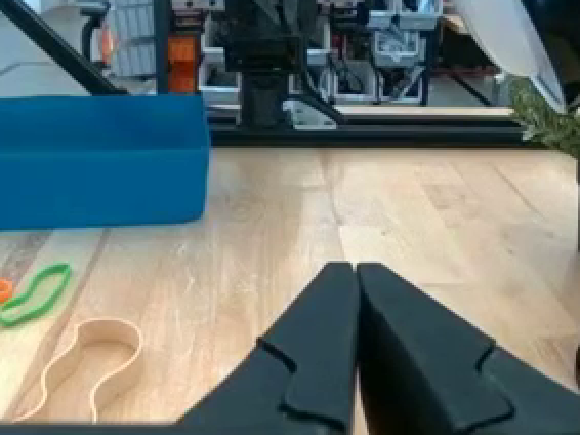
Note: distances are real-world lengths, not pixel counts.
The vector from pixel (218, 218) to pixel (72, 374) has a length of 22.3 centimetres.
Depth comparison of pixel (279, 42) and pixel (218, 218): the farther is pixel (279, 42).
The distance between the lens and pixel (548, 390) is 6.5 centimetres.
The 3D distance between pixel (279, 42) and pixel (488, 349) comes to 64.8 centimetres.
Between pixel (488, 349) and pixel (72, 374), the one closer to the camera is pixel (488, 349).
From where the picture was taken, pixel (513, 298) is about 45.9 centimetres away.
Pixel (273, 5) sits 56.0 centimetres from the camera.
